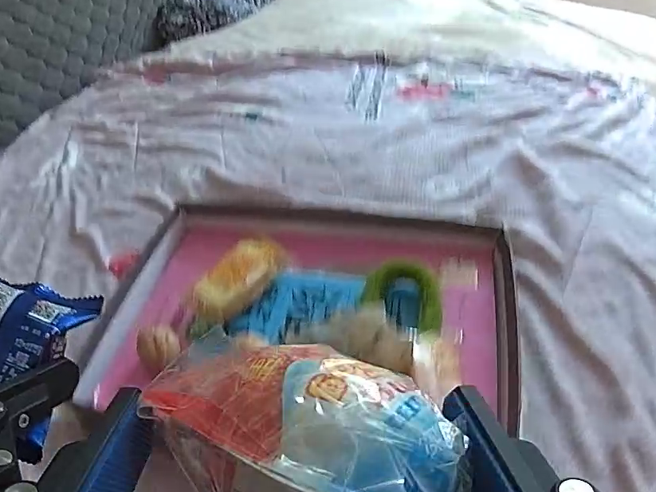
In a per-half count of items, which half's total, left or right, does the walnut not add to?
right

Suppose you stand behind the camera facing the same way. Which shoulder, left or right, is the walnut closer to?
left

